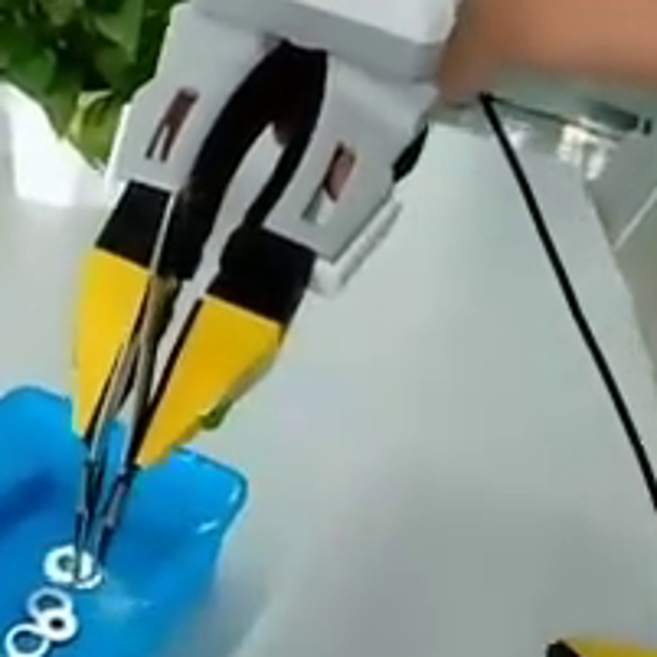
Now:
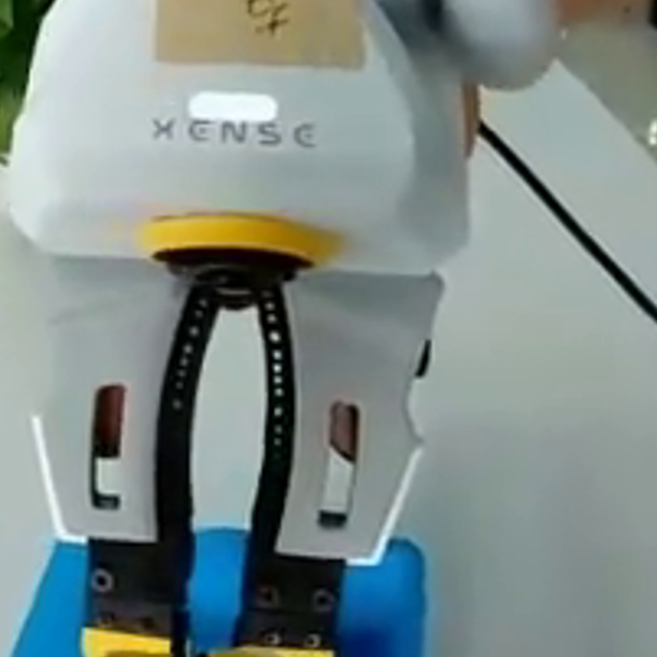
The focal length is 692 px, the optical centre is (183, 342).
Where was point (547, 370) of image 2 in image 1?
[445, 455]
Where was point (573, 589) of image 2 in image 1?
[379, 600]
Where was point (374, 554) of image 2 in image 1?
moved
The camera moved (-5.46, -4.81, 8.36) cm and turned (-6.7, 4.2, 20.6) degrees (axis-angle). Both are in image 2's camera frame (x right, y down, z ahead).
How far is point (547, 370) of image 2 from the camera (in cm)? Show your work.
In image 1: (445, 455)
Lens distortion: too large to triangulate
Depth by eye ≈ 32.8 cm
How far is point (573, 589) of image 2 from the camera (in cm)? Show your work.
In image 1: (379, 600)
Lens distortion: too large to triangulate
Depth by eye ≈ 22.7 cm
